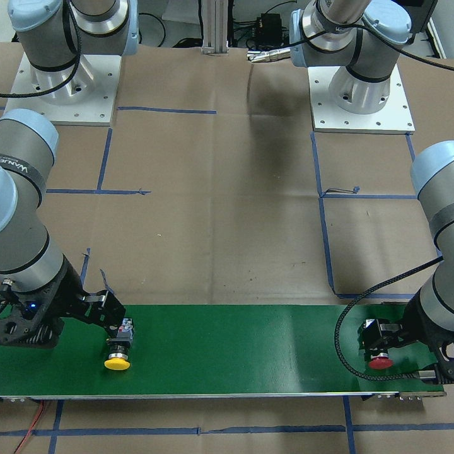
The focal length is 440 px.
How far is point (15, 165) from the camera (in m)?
0.488
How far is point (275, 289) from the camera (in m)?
0.867
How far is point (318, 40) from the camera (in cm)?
89.2
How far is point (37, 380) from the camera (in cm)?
69.5
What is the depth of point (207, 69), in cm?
115.9
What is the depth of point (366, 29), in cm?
91.9
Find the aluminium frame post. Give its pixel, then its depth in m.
(215, 13), 1.089 m
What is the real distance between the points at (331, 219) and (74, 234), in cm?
54.5
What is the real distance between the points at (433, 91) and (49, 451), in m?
1.187
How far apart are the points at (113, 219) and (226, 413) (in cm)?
45.9
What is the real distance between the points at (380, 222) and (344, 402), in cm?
39.1
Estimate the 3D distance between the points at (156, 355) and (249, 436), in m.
0.207
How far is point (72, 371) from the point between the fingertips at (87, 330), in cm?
8.5
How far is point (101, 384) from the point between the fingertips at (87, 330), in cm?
9.2
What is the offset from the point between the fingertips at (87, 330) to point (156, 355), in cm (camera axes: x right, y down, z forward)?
9.8, 5.2, 4.5
